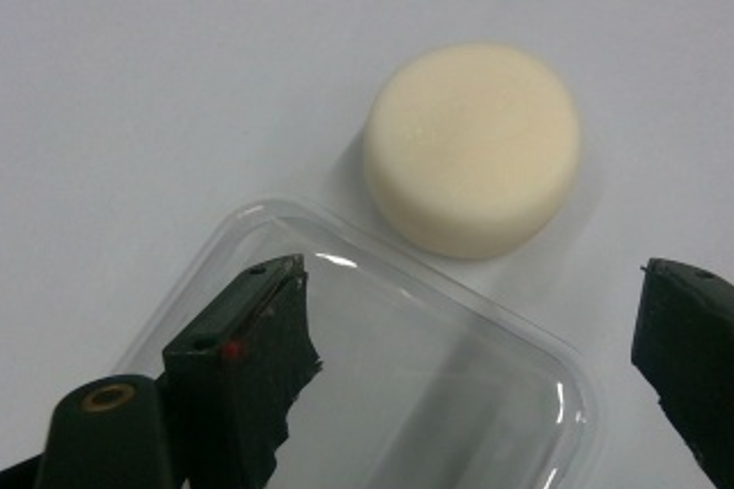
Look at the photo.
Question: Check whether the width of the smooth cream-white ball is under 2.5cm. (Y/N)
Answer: N

